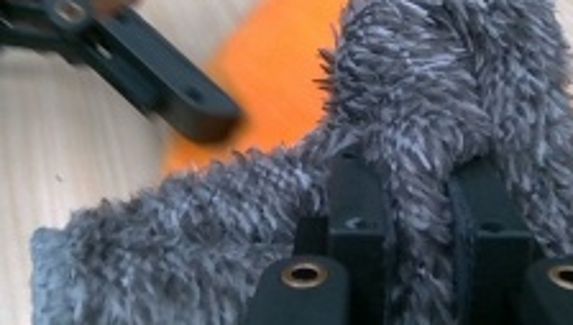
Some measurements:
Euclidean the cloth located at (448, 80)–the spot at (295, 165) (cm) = 3
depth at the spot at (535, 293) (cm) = 6
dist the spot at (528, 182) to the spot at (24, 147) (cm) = 25
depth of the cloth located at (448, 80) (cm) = 9
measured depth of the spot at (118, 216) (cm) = 10
